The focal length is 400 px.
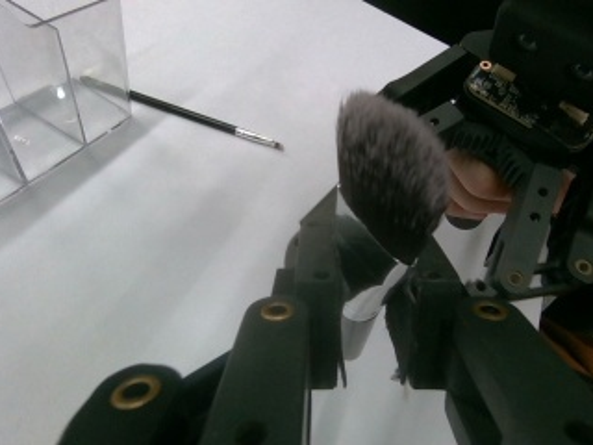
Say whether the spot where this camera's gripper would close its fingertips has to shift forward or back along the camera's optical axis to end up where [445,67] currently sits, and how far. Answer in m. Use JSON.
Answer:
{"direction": "forward", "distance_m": 0.047}

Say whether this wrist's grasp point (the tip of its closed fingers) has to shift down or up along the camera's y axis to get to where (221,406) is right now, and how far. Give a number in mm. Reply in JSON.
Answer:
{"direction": "down", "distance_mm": 16}

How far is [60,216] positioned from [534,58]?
0.782 feet

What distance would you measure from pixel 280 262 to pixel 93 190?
11.8 centimetres

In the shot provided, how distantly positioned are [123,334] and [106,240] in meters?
0.056

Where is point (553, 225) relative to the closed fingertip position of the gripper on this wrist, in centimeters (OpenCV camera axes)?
(8.0, -0.6, 3.5)

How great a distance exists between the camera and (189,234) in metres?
0.241

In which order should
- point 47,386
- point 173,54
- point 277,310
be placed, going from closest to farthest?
point 277,310
point 47,386
point 173,54

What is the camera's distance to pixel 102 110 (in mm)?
252

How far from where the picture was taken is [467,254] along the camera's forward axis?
284 mm

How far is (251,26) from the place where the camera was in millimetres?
383

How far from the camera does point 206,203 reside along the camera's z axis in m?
0.256

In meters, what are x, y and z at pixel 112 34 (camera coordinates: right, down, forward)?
(-0.100, -0.103, 0.224)

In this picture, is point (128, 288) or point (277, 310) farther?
point (128, 288)

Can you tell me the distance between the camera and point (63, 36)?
199 millimetres

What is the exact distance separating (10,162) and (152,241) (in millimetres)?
80

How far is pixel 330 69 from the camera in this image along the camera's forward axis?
376 millimetres

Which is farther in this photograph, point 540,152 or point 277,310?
point 540,152

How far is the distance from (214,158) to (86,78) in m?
0.087

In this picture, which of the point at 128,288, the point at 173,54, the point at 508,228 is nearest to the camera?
the point at 508,228

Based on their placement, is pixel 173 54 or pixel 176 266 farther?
pixel 173 54

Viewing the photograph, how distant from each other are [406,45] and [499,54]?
33.3 cm

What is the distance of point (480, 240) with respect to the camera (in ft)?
0.972

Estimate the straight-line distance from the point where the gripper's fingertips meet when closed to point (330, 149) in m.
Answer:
0.211

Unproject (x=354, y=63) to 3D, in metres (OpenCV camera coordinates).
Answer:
(0.058, -0.157, 0.393)

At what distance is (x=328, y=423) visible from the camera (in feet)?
0.648

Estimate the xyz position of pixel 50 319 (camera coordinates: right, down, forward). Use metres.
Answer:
(-0.116, 0.046, 0.197)
